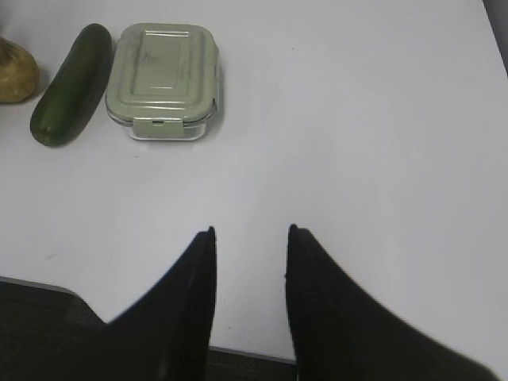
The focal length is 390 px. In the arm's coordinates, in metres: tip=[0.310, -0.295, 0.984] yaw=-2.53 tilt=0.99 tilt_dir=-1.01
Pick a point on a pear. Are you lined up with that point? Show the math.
Pear: pixel (16, 71)
Going straight down, the gripper lands at: (225, 356)
Gap right in the picture ≈ -0.216 m
Gap up in the picture ≈ 0.259 m
Picture right, in the arm's axes = (cos(yaw), sin(yaw)) = (cos(-2.53), sin(-2.53)) = (-0.819, -0.574)
Picture up, in the arm's axes = (-sin(yaw), cos(yaw)) = (0.574, -0.819)
Move = gap right × picture right + gap up × picture up = -0.216 × (-0.819, -0.574) + 0.259 × (0.574, -0.819) = (0.326, -0.088) m
New position = tip + move = (0.310, -0.295) + (0.326, -0.088) = (0.636, -0.383) m
Distance to move = √(0.326² + (-0.088)²) = 0.338 m
Lined up (within 0.02 m)? 0.338 ≥ 0.02, so no
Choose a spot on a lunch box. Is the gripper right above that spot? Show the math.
Lunch box: pixel (162, 78)
Going straight down, the gripper lands at: (225, 356)
Gap right in the picture ≈ -0.069 m
Gap up in the picture ≈ 0.240 m
Picture right, in the arm's axes = (cos(yaw), sin(yaw)) = (cos(-2.53), sin(-2.53)) = (-0.819, -0.574)
Picture up, in the arm's axes = (-sin(yaw), cos(yaw)) = (0.574, -0.819)
Move = gap right × picture right + gap up × picture up = -0.069 × (-0.819, -0.574) + 0.240 × (0.574, -0.819) = (0.194, -0.157) m
New position = tip + move = (0.310, -0.295) + (0.194, -0.157) = (0.504, -0.452) m
Distance to move = √(0.194² + (-0.157)²) = 0.250 m
Lined up (within 0.02 m)? 0.250 ≥ 0.02, so no
